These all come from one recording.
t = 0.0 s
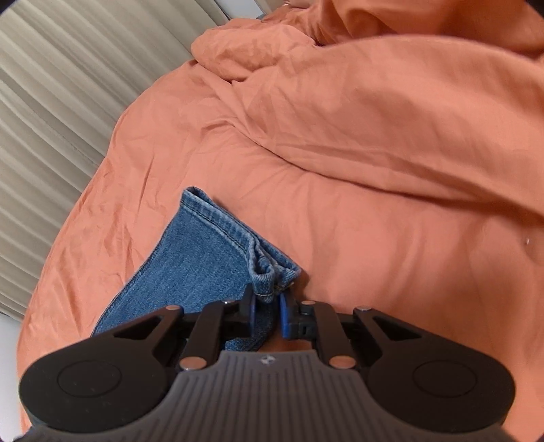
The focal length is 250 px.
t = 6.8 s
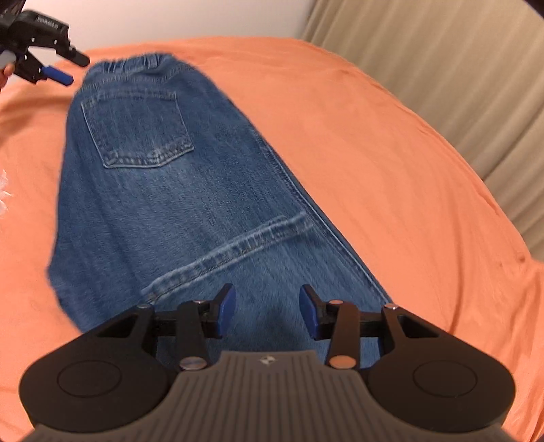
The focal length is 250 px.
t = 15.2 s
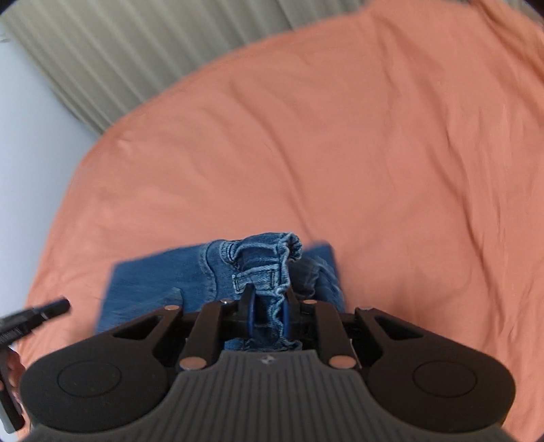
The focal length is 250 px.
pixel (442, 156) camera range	23 centimeters
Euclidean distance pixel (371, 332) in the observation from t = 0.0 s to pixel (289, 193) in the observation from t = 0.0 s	15 centimeters
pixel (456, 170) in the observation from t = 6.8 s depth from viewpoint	57 centimeters
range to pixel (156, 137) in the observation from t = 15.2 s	57 centimeters
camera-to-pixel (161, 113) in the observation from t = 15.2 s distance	66 centimeters
